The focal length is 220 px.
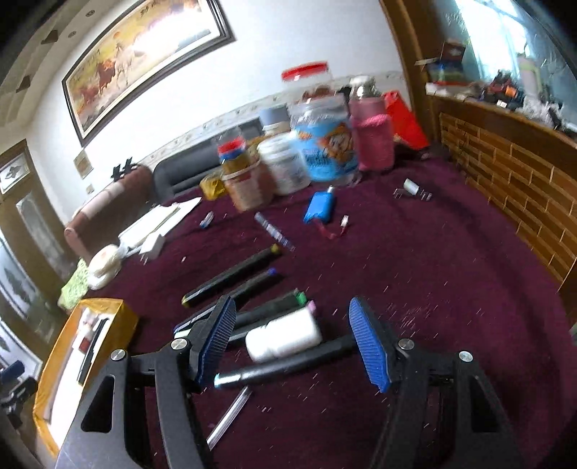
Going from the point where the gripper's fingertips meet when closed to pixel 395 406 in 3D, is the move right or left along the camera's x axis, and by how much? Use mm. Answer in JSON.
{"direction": "right", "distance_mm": 29}

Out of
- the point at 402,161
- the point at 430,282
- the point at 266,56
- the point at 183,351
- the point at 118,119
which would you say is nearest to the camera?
the point at 183,351

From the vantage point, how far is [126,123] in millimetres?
1378

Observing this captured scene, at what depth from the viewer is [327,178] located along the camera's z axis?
372mm

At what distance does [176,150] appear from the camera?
1588 mm

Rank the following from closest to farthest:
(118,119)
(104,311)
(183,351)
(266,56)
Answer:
(183,351) → (104,311) → (266,56) → (118,119)

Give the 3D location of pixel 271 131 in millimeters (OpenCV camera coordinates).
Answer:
(-42, -257, 459)

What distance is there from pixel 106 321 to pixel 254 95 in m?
1.64

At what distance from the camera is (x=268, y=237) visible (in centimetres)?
33.4

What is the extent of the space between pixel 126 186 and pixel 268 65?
1.41 meters

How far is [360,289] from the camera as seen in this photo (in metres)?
0.21

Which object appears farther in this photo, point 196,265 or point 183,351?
point 196,265

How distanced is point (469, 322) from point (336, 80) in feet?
5.51

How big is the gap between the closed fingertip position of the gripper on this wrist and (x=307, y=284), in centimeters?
11.2

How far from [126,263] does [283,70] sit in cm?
155.7

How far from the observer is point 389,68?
1.13 m

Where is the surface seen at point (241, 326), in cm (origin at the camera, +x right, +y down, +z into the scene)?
(-4.8, 8.1, 20.4)

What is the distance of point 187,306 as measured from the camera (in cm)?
26.2

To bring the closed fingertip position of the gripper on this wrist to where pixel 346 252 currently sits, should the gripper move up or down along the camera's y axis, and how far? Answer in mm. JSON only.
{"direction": "up", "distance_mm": 26}

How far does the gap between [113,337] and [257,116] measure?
64.77 inches

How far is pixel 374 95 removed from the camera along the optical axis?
0.998 ft

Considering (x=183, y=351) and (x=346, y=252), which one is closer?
(x=183, y=351)

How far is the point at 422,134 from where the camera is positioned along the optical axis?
848mm

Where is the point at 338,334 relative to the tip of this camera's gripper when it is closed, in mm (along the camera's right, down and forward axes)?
(42, 44, 52)

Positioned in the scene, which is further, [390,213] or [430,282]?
[390,213]

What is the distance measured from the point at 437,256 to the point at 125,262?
638 millimetres

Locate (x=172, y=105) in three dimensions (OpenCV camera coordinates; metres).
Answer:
(-0.958, -1.124, 1.357)
